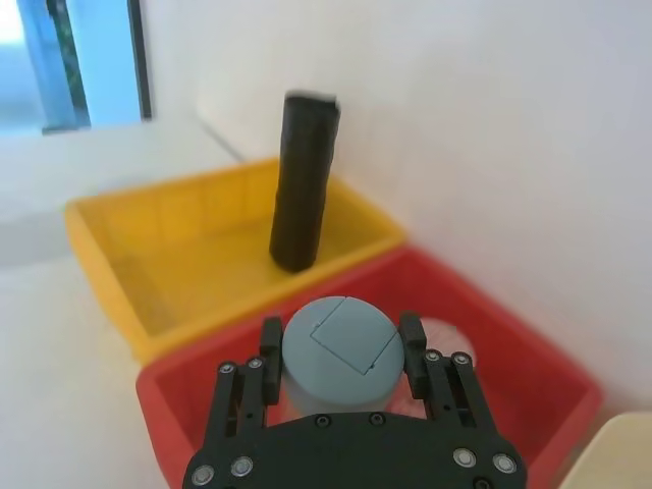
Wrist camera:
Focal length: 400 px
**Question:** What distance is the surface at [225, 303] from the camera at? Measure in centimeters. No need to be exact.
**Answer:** Roughly 35 cm.

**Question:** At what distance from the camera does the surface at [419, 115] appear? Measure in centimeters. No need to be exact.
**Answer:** Maybe 32 cm.

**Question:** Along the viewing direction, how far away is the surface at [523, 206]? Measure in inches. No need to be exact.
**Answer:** It's 11 in away.

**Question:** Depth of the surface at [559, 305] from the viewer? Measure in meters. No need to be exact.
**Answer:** 0.28 m.

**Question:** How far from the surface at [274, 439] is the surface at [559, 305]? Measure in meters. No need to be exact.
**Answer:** Close to 0.25 m.

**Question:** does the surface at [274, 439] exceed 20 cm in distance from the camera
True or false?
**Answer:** False

